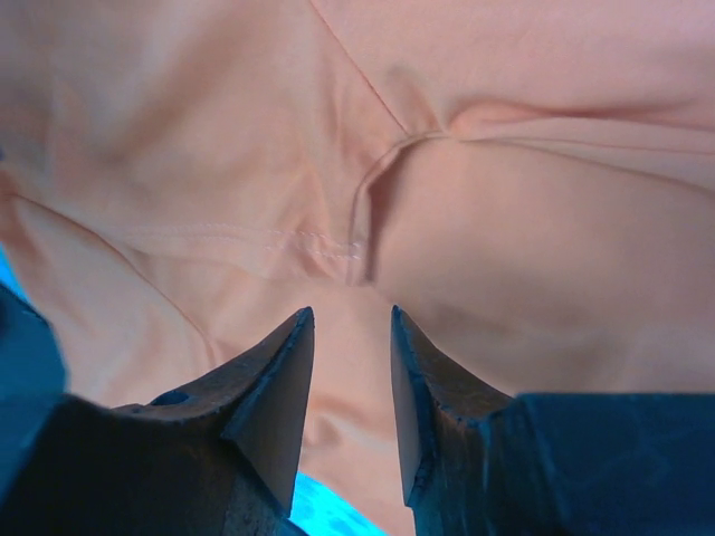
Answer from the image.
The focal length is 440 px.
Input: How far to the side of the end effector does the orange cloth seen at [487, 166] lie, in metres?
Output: Right 0.043 m
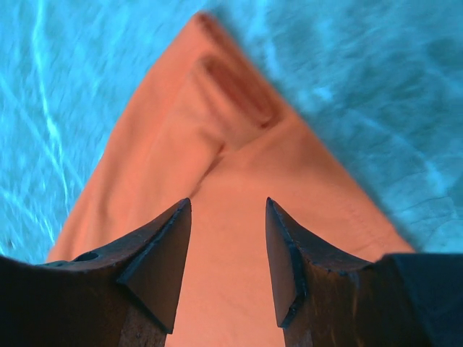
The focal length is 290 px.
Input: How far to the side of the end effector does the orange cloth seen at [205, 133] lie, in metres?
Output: Left 0.014 m
